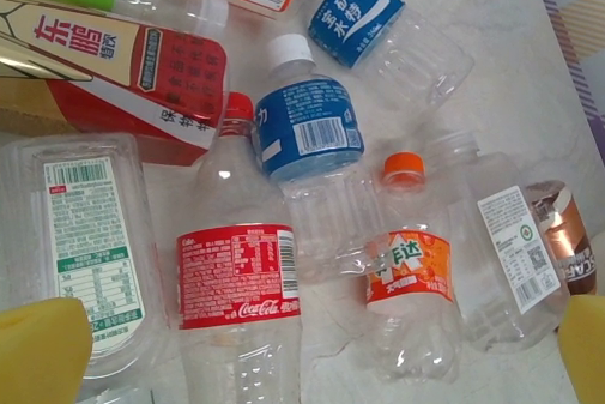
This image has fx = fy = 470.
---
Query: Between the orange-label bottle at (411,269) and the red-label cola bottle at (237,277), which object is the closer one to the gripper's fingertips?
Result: red-label cola bottle
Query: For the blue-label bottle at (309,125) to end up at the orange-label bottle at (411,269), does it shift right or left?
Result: right
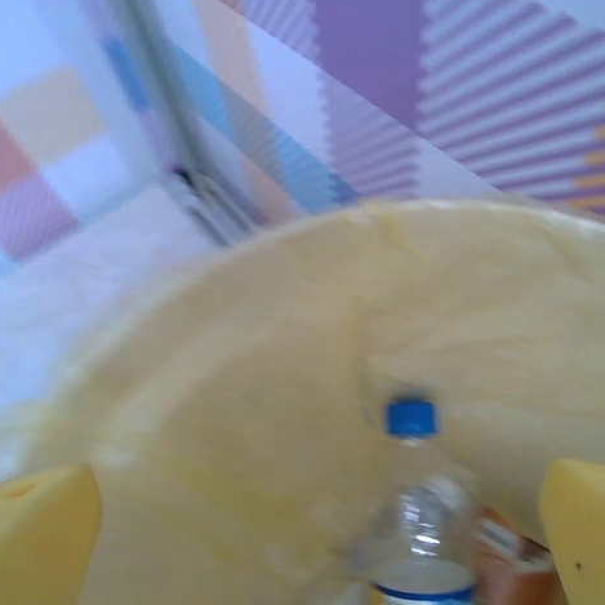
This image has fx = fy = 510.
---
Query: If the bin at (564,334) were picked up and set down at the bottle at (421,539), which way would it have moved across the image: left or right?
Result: left
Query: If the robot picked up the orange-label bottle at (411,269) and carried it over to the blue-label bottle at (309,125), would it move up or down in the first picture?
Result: up
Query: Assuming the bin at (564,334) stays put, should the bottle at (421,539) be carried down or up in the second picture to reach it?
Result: up
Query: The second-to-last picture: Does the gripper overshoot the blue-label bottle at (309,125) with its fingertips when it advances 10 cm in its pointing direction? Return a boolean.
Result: False
